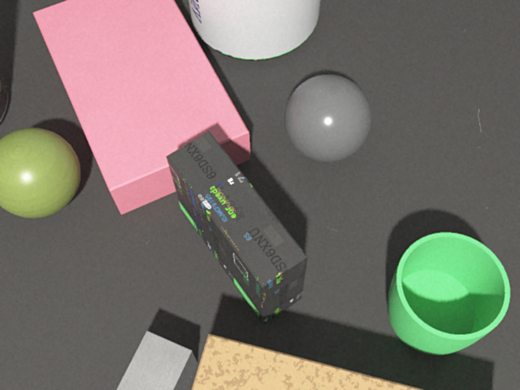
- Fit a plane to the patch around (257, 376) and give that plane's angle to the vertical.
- around 90°
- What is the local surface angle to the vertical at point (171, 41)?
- around 90°
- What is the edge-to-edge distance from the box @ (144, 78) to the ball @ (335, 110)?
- around 2 cm
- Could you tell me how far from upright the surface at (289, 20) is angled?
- around 0°
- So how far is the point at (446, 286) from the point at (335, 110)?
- around 10 cm
